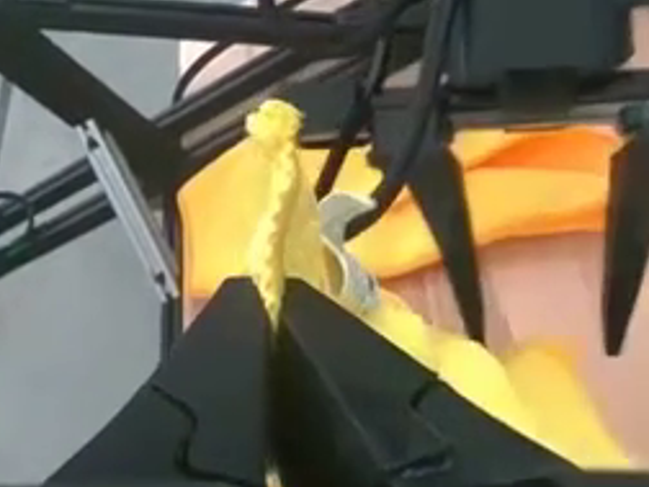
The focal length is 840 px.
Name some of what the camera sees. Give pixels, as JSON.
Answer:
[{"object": "yellow tuft", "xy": [271, 186]}]

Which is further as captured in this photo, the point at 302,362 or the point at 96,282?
the point at 96,282

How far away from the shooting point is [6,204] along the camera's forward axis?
79.7cm

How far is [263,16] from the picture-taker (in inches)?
22.69

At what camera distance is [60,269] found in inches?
84.24

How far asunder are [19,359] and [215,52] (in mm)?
1560

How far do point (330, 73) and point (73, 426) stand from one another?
1.448 m

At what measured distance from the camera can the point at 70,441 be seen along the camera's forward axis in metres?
1.834

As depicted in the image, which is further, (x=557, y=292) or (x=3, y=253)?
(x=3, y=253)

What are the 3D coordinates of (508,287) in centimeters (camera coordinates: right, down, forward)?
(10.0, 2.3, 50.1)

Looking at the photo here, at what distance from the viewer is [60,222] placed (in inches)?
29.71

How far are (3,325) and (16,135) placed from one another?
2.303 feet

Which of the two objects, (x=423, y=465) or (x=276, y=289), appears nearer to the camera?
(x=423, y=465)

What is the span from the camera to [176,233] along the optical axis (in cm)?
65.4

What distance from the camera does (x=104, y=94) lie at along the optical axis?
61.6 centimetres

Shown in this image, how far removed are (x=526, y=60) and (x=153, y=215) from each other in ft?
1.487

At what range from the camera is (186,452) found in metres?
0.063

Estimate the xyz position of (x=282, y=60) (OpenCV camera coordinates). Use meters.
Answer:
(-0.036, -0.147, 0.670)
